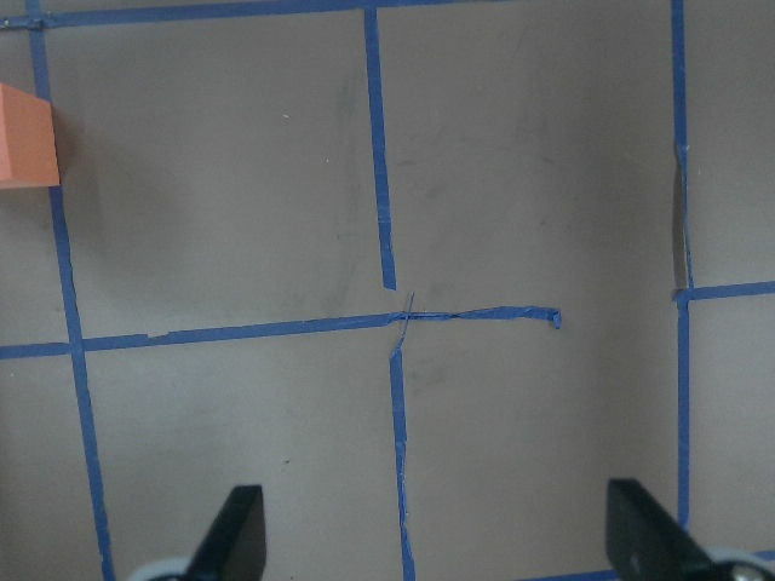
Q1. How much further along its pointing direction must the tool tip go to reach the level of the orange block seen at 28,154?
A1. 23.2 cm

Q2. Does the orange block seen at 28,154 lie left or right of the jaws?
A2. left

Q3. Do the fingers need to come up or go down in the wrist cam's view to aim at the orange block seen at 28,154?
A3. up

